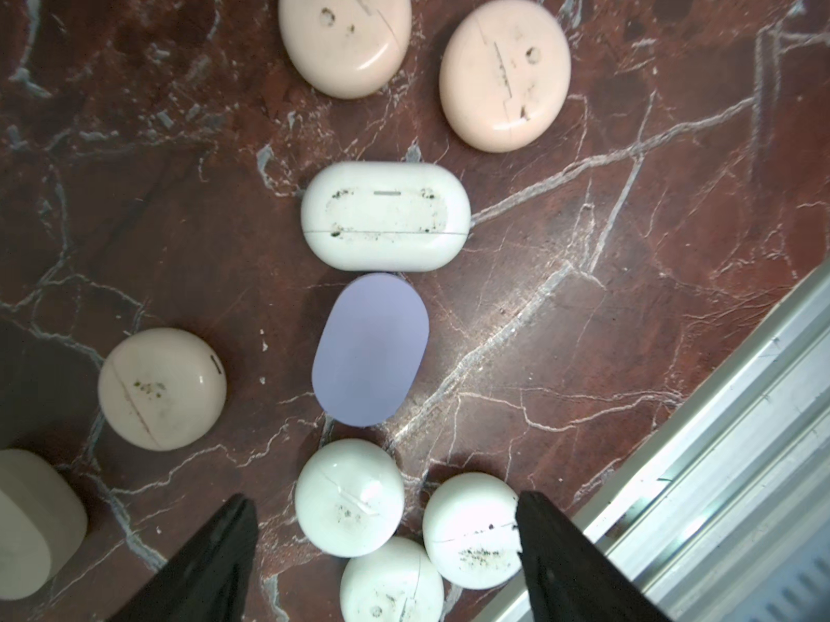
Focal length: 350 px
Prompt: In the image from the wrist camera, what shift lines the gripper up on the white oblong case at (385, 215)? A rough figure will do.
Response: left: 0 centimeters, up: 6 centimeters

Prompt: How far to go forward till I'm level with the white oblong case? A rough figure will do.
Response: 7 centimeters

